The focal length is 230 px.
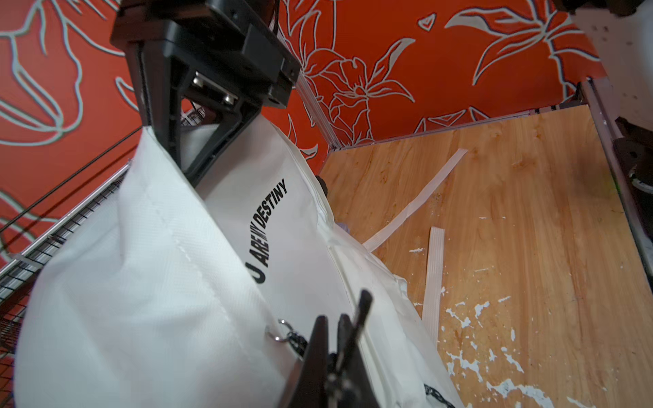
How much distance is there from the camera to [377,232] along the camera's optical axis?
557 mm

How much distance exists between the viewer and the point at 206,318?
3.61 inches

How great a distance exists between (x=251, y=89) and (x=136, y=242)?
0.10 metres

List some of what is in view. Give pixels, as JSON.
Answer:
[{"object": "black zipper cord", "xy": [297, 341]}]

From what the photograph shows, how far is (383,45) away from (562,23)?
38.7 cm

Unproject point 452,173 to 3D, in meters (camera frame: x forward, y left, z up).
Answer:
(0.557, -0.292, 0.050)

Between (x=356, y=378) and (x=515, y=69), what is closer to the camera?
(x=356, y=378)

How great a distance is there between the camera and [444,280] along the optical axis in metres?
0.41

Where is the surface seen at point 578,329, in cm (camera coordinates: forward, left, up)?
(29.6, -31.9, -16.2)

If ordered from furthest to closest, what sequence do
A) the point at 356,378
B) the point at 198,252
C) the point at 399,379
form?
the point at 399,379
the point at 198,252
the point at 356,378

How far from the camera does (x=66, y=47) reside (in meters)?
0.40

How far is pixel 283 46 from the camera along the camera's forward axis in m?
0.14

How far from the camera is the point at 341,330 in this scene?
0.08 metres

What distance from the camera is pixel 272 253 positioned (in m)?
0.18

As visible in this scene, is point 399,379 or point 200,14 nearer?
point 200,14

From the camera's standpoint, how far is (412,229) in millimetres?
512

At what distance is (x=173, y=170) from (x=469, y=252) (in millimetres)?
467

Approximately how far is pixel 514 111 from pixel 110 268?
2.797 ft
